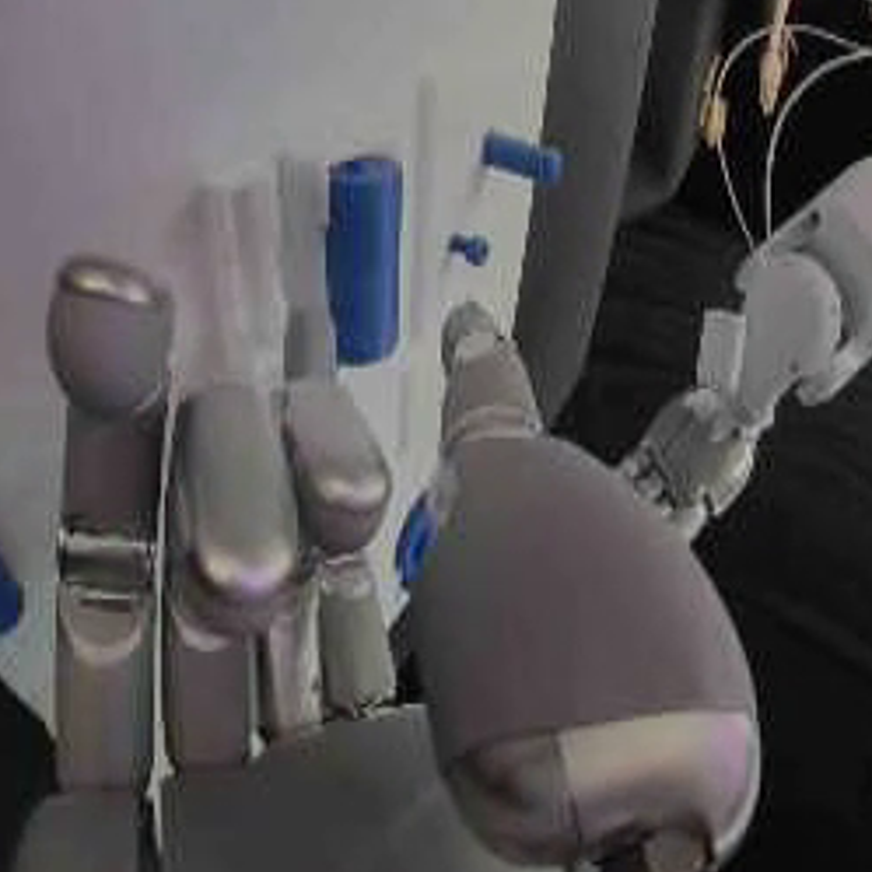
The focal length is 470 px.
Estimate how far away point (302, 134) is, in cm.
15.0
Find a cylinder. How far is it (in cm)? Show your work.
Position in the image: (365, 253)
Opposite edges: (327, 262), (397, 262)
Size in the image = 397 - 327 = 70 px
Physical size ≈ 2.4 cm
Depth = focal length · physical size / size in the image = 470 · 2.4 / 70 = 16.1 cm
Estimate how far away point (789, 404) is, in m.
1.34
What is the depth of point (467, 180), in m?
0.25
